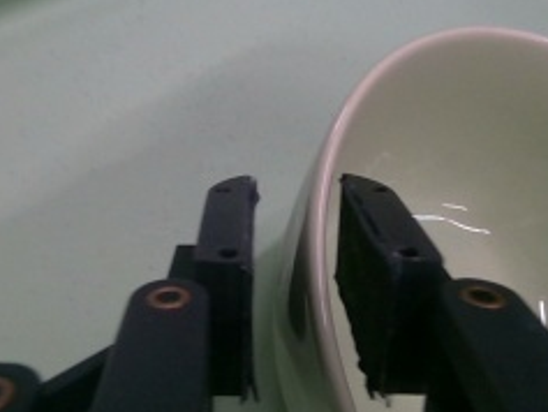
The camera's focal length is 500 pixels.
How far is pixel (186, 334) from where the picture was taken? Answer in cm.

Depth: 6.1 centimetres.

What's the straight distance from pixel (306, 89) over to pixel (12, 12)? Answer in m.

approx 0.094 metres

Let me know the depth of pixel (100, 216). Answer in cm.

I'd say 12.9 centimetres.

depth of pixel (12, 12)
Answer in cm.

I'd estimate 14.0 centimetres.

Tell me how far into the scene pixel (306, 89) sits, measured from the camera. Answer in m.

It's 0.172 metres away.

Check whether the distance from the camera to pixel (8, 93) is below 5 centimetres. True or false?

false

